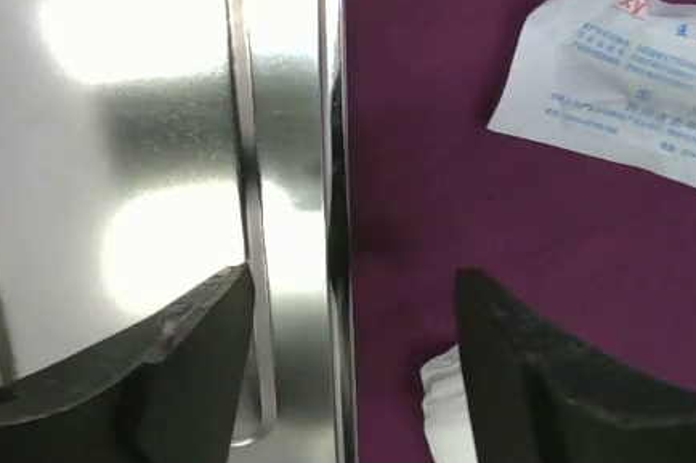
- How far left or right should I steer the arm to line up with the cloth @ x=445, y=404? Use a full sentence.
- The horizontal offset in the image from the tool tip to the cloth @ x=445, y=404 is 0.027 metres to the right.
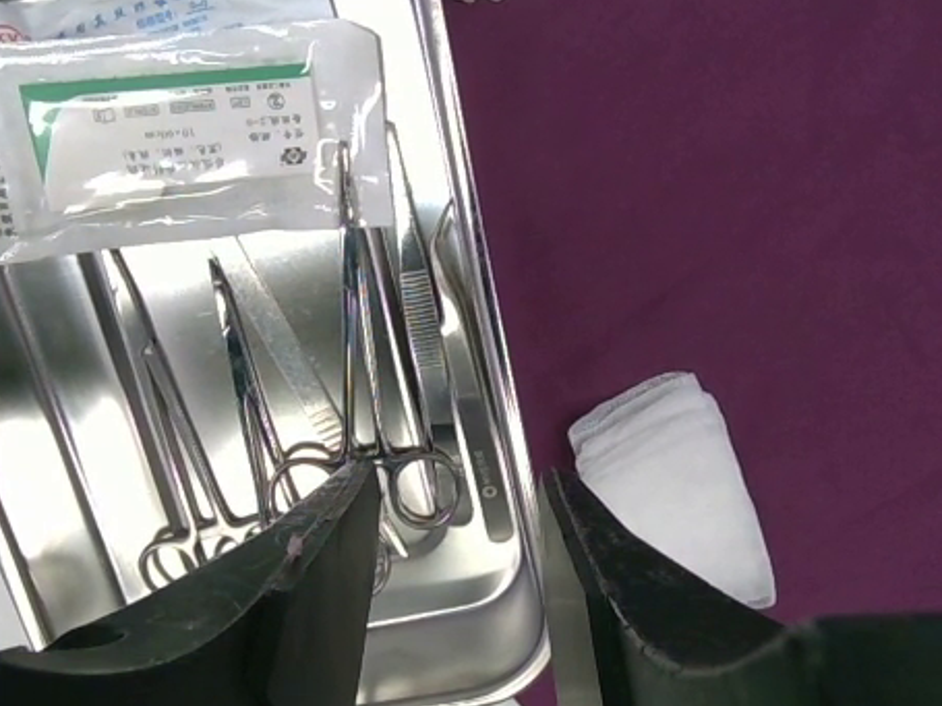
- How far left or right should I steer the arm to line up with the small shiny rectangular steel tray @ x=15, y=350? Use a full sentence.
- The horizontal offset in the image from the tool tip to the small shiny rectangular steel tray @ x=15, y=350 is 0.145 metres to the left.
